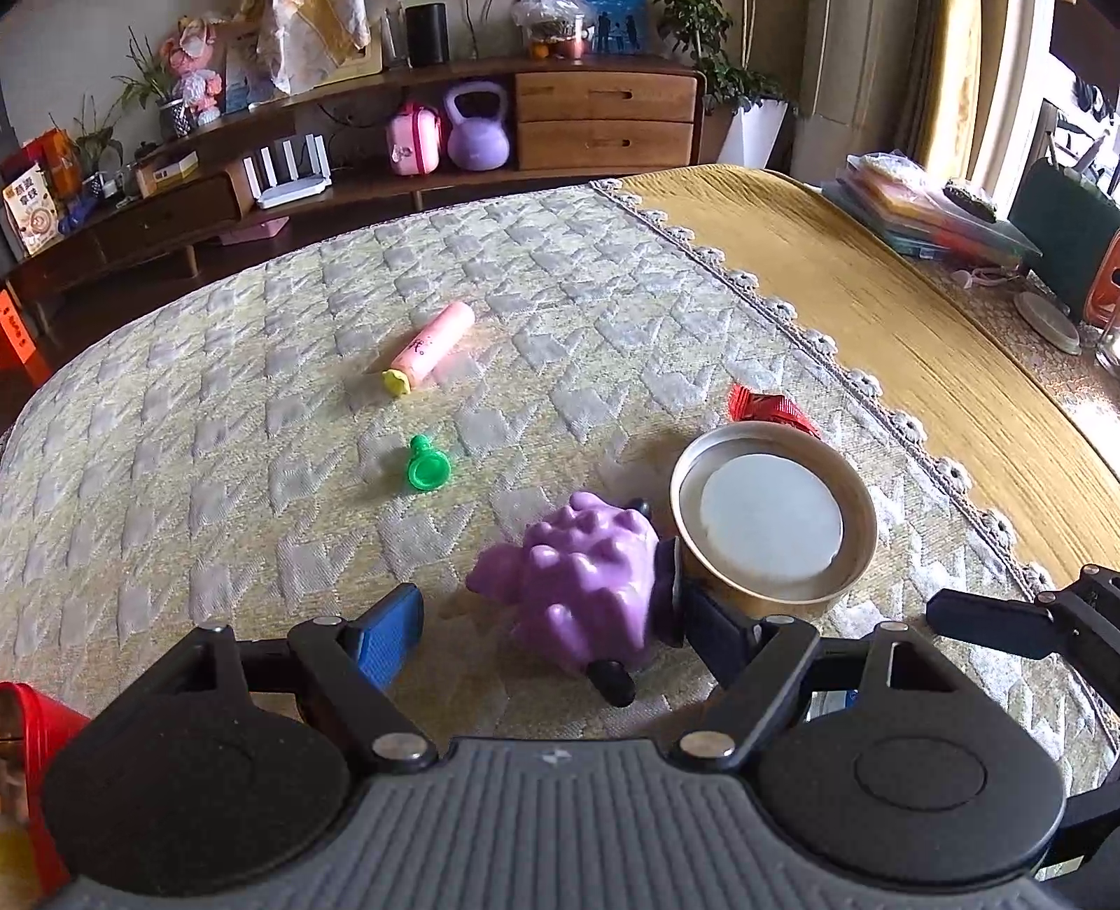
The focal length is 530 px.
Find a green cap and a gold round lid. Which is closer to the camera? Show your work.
Green cap: at (428, 466), depth ~ 19.7 cm
Gold round lid: at (774, 522), depth ~ 16.3 cm
Comparison: 16.3 < 19.7
Closer: gold round lid
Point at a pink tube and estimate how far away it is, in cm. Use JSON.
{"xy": [435, 344], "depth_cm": 23.7}
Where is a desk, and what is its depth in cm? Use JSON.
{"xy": [211, 421], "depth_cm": 22.8}
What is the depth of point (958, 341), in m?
0.27
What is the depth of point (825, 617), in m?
0.16
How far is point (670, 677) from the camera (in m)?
0.15
